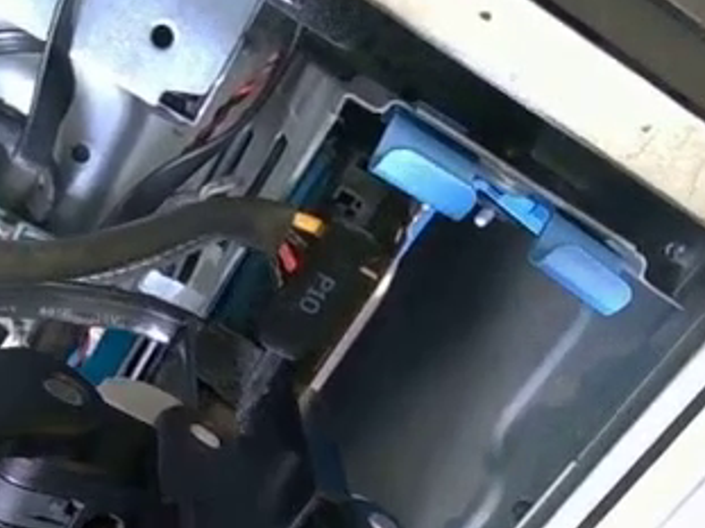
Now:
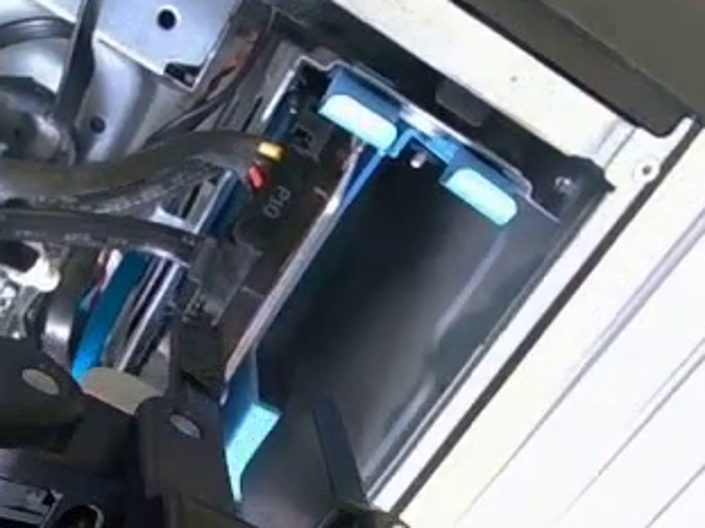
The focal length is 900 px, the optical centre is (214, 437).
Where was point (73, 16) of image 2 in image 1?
[45, 31]
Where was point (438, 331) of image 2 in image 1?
[502, 426]
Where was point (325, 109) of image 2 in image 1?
[380, 168]
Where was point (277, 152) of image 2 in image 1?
[317, 227]
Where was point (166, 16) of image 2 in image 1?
[162, 33]
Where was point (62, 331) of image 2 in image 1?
hidden
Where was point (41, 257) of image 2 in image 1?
[11, 333]
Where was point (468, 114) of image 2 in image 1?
[572, 173]
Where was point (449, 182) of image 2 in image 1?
[544, 261]
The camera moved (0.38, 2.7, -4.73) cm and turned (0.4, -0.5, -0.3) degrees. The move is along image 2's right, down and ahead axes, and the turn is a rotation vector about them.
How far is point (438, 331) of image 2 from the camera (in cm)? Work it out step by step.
Same point in image 1: (502, 426)
Lens distortion: small
With the camera's turn undone = (502, 426) rotated by (-0.4, 0.5, 0.3) degrees = (511, 434)
Disparity in y = 434 - 331 = 103 px
Pixels from centre = 434 - 437 = -3 px
Depth = (focal length · move down - pixels from centre · move ahead) / disparity = (900 · 2.7 - (-3) · (-4.73)) / 103 = (2430 - 14.19) / 103 = 2415.81 / 103 = 23.5 cm
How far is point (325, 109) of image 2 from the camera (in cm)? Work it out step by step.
Same point in image 1: (380, 168)
Lens distortion: small
With the camera's turn undone = (380, 168) rotated by (-0.4, 0.5, 0.3) degrees = (389, 175)
Disparity in y = 175 - 109 = 66 px
Pixels from centre = 175 - 437 = -262 px
Depth = (focal length · move down - pixels from centre · move ahead) / disparity = (900 · 2.7 - (-262) · (-4.73)) / 66 = (2430 - 1239.26) / 66 = 1190.74 / 66 = 18.0 cm
